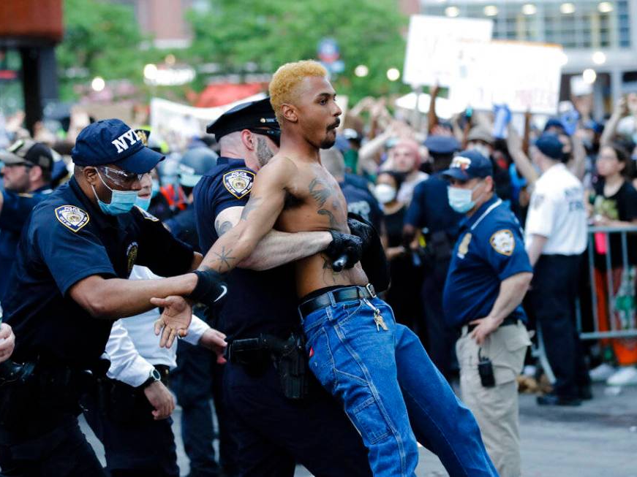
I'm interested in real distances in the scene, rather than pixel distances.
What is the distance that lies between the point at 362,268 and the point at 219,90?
36005 mm

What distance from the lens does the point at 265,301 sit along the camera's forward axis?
4627 millimetres

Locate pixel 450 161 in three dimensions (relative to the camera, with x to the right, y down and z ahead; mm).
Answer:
(1196, -694, 10086)

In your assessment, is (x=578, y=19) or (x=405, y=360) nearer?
(x=405, y=360)

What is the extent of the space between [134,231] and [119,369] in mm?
756

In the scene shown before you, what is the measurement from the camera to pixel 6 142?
1257cm

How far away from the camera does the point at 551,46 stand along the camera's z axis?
1213 centimetres

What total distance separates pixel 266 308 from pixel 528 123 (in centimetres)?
784

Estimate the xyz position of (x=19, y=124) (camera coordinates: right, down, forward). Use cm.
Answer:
(-441, -168, 1638)

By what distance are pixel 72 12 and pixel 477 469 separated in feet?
135

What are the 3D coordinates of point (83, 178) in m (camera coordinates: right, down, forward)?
(-0.98, -0.25, 4.62)

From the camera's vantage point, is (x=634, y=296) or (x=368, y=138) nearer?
(x=634, y=296)

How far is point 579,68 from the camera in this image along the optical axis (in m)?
45.5

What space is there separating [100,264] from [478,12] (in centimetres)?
4227

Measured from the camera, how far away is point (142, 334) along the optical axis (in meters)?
5.86

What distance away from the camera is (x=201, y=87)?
4432 centimetres

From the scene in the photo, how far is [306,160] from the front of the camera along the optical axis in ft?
15.0

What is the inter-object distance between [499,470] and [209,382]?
6.54 ft

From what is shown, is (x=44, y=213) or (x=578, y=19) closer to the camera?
(x=44, y=213)

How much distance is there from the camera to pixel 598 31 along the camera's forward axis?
152 ft

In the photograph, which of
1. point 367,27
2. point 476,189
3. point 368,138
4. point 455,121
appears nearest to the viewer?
point 476,189

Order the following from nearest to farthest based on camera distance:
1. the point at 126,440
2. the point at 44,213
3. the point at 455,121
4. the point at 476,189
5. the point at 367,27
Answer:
the point at 44,213
the point at 126,440
the point at 476,189
the point at 455,121
the point at 367,27

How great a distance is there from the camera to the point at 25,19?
66.7 feet
